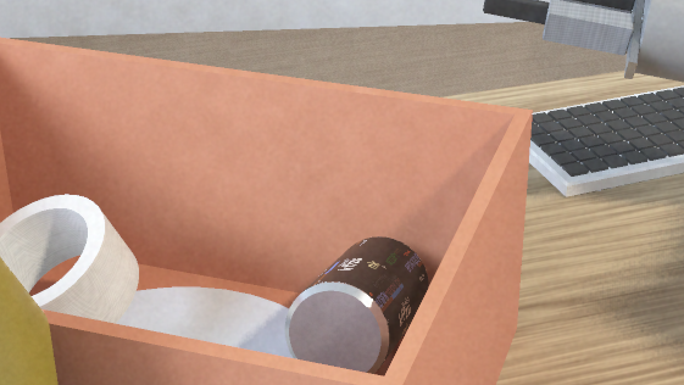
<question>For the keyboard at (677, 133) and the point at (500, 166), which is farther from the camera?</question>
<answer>the keyboard at (677, 133)</answer>
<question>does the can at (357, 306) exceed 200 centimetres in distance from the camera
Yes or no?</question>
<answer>no</answer>
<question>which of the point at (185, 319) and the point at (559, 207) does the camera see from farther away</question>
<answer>the point at (559, 207)</answer>
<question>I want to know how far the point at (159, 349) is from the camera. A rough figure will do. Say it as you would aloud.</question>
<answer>sixty centimetres</answer>
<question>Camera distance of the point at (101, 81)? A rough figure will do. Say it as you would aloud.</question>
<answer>ninety centimetres</answer>
